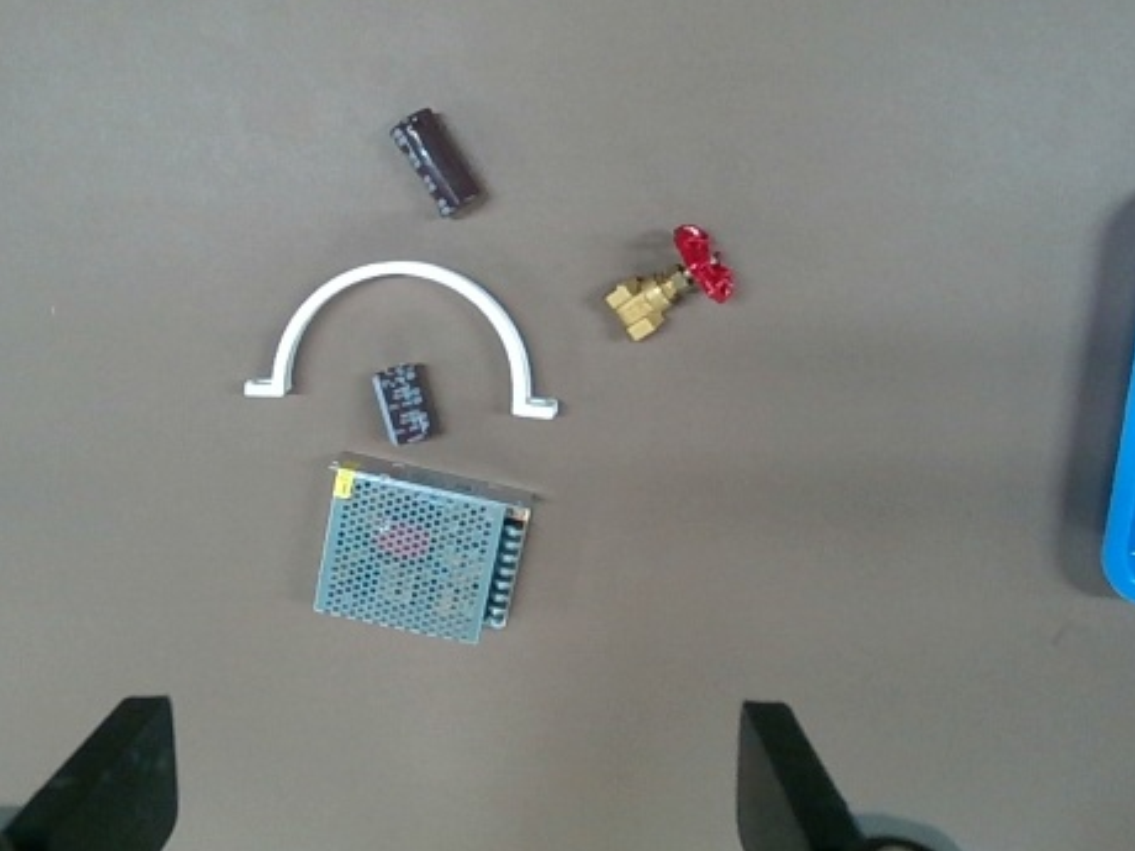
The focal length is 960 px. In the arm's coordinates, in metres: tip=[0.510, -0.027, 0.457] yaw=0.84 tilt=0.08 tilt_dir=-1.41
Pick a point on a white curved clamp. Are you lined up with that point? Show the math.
White curved clamp: pixel (526, 405)
Going straight down, the gripper lands at: (536, 382)
Gap right in the image ≈ -0.006 m
Gap up in the image ≈ -0.012 m
Image right, in the arm's axes = (cos(yaw), sin(yaw)) = (cos(0.84), sin(0.84)) = (0.667, 0.745)
Image up, in the arm's axes = (-sin(yaw), cos(yaw)) = (-0.745, 0.667)
Move = gap right × image right + gap up × image up = -0.006 × (0.667, 0.745) + (-0.012) × (-0.745, 0.667) = (0.005, -0.012) m
Target = tip + move = (0.510, -0.027) + (0.005, -0.012) = (0.515, -0.039) m
Length of the move = √(0.005² + (-0.012)²) = 0.013 m
Lined up (within 0.02 m)? 0.013 < 0.02, so yes
